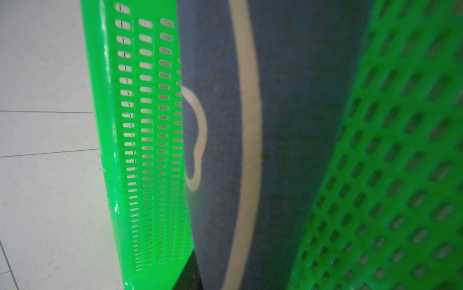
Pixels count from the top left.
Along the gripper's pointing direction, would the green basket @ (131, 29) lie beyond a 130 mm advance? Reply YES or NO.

NO

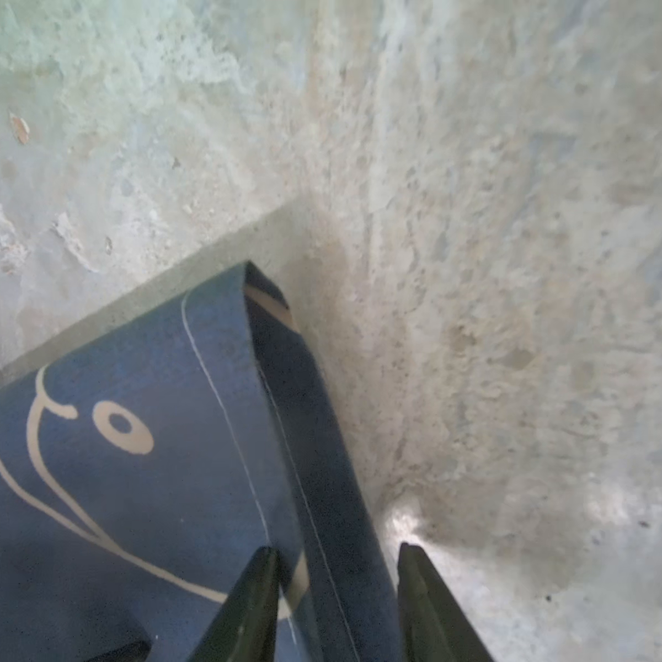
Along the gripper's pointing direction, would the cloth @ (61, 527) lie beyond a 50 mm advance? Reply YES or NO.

NO

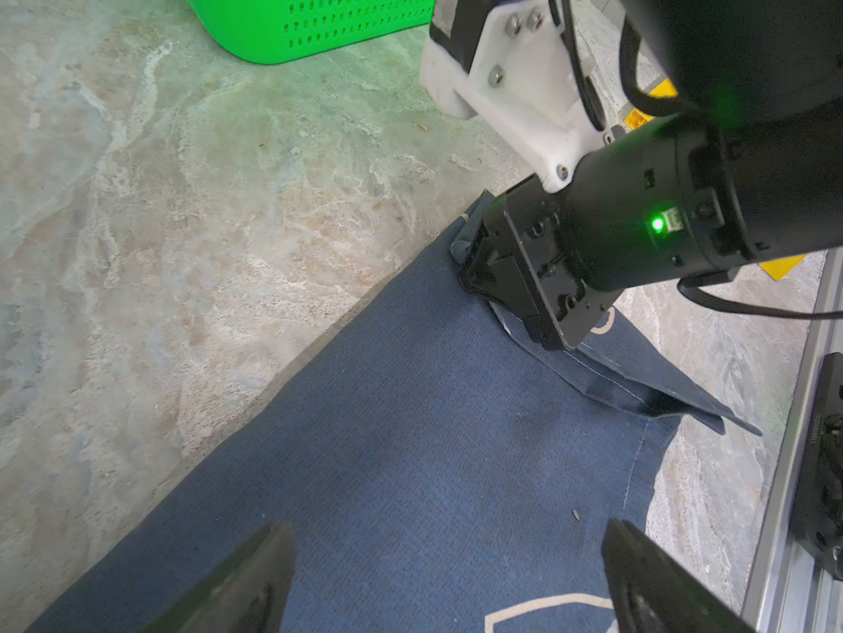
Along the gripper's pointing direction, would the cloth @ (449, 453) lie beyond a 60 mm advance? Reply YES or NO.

YES

